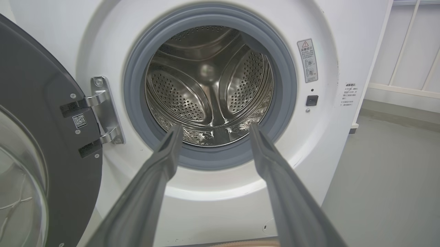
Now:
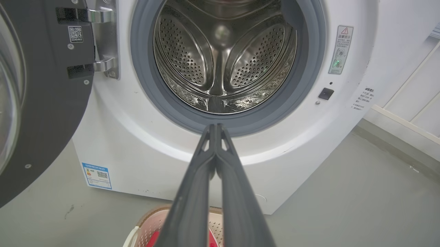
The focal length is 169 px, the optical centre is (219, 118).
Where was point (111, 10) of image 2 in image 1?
[104, 91]
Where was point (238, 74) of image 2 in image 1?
[233, 100]
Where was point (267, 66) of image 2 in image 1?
[257, 85]
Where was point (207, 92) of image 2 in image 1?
[210, 124]
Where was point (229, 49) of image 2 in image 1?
[217, 82]
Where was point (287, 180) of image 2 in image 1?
[310, 191]
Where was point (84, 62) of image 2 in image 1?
[92, 140]
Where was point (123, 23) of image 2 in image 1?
[117, 97]
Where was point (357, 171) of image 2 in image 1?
[386, 157]
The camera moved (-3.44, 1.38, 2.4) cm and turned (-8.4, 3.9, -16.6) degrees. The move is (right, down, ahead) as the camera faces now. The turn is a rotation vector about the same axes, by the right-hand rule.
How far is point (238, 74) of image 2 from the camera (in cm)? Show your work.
Match in image 1: (233, 100)
Lens distortion: small
With the camera's turn undone = (233, 100) rotated by (8.4, -3.9, 16.6) degrees = (230, 78)
Shift in x = 230 - 238 = -8 px, too small to triangulate
Depth by eye: about 72.9 cm
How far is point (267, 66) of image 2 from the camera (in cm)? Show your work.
Match in image 1: (257, 85)
Lens distortion: small
With the camera's turn undone = (257, 85) rotated by (8.4, -3.9, 16.6) degrees = (258, 70)
Shift in x = 258 - 267 = -9 px, too small to triangulate
Depth by eye: about 70.9 cm
